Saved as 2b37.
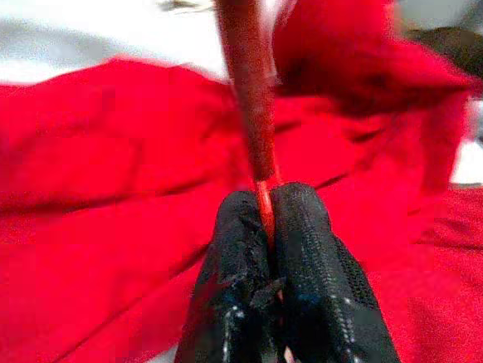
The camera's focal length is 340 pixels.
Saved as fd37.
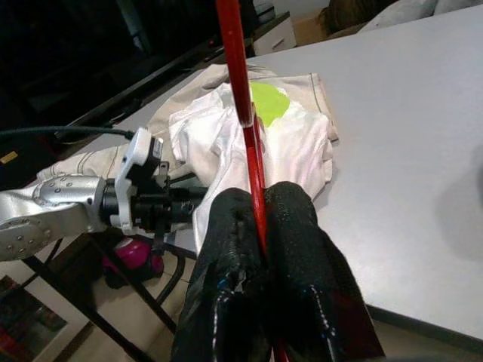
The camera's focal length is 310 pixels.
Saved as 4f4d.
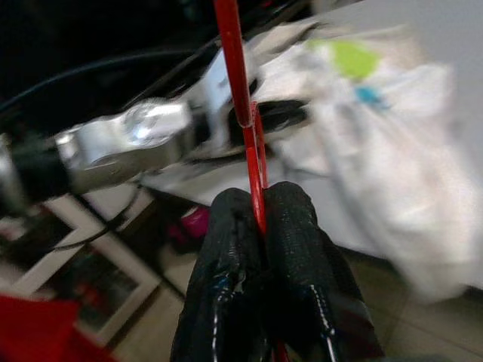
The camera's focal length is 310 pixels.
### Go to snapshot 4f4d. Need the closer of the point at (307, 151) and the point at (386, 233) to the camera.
The point at (386, 233)

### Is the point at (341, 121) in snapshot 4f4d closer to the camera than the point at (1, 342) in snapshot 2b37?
Nope

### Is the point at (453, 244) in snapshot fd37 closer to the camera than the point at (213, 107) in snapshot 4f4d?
Yep

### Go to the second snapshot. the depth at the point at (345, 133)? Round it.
Approx. 0.40m

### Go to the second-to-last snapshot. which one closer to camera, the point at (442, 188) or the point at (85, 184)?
The point at (442, 188)

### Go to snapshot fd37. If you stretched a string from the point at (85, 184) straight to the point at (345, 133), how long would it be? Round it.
Approx. 0.32m

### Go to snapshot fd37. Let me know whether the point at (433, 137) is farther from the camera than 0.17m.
Yep

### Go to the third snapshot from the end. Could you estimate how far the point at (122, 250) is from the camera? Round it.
Approx. 0.17m

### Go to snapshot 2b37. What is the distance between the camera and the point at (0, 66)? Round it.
Approx. 0.21m

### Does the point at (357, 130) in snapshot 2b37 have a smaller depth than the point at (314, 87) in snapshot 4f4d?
Yep

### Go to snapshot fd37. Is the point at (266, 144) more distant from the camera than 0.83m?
Nope

